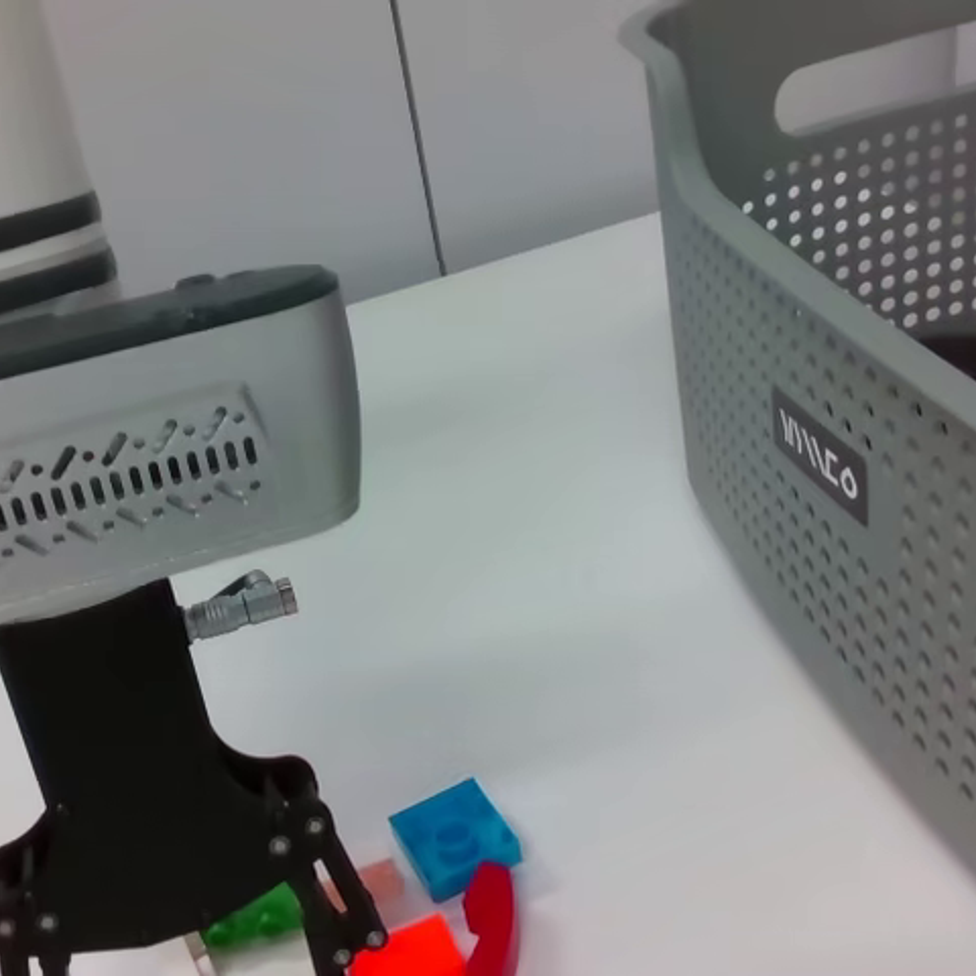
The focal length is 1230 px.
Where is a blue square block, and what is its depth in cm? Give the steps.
Location: (454, 832)
Edge pixels: (411, 862), (500, 818)
Apparent size = √((500 - 411)² + (862 - 818)²) = 99 px
Physical size ≈ 3.1 cm
Distance = focal length · physical size / apparent size = 1230 · 3.1 / 99 = 38.5 cm
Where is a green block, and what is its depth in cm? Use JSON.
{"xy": [269, 916], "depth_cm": 38.4}
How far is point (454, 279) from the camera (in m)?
0.770
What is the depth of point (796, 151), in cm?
49.4
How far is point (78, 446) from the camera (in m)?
0.213
